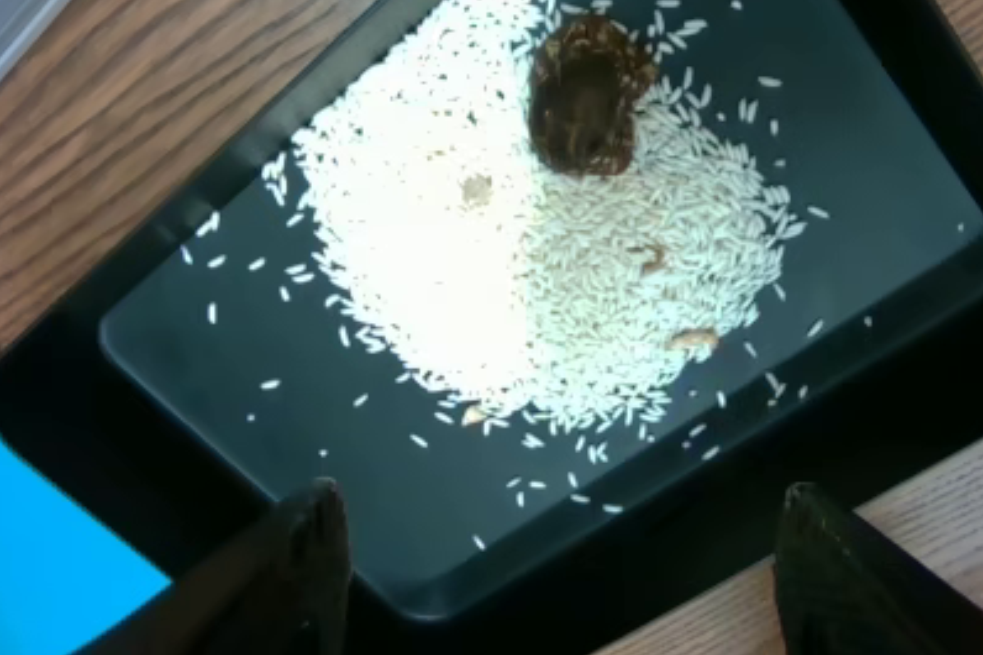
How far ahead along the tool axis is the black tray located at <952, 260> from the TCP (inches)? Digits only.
5.6

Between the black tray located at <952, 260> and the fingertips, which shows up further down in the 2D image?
the fingertips

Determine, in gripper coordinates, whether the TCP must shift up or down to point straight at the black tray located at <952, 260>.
down

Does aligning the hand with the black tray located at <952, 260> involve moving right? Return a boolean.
true

